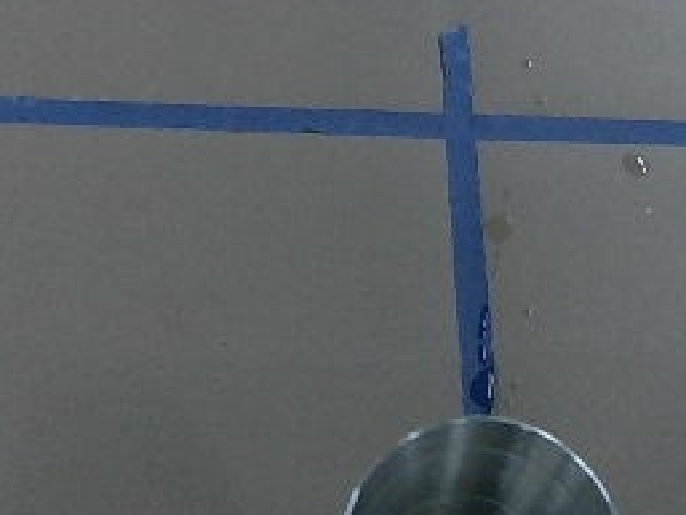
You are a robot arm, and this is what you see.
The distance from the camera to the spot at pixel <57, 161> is 38.1 centimeters.
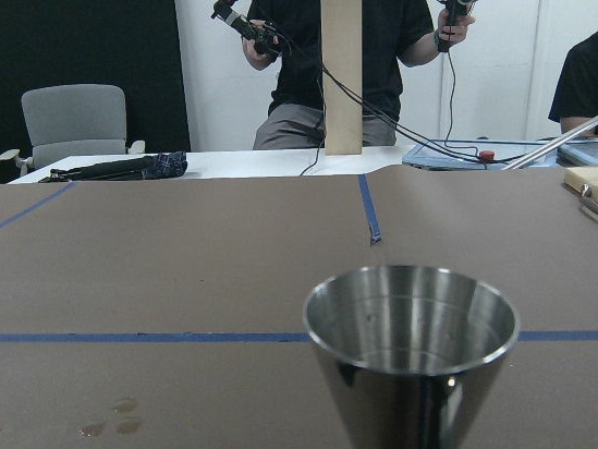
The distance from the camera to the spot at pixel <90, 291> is 39.4 centimeters.
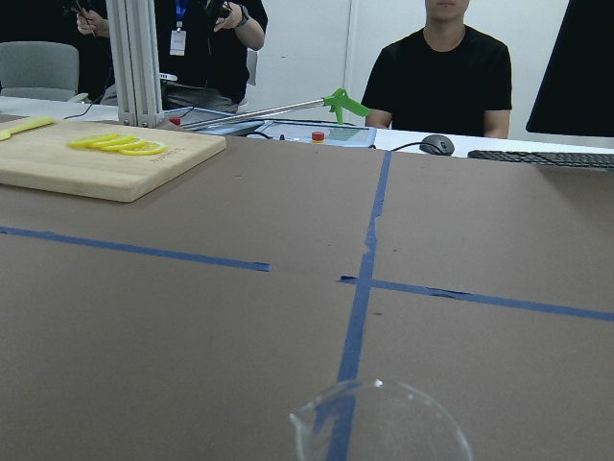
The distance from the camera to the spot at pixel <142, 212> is 41.9 centimeters.
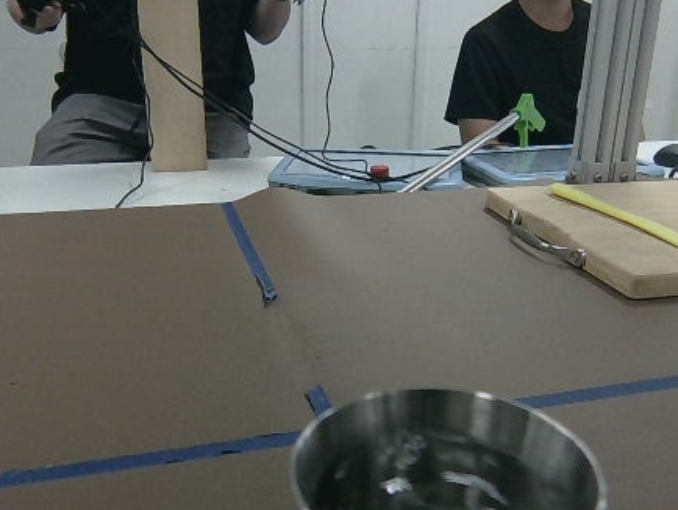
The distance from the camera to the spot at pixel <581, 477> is 13.9 centimeters.
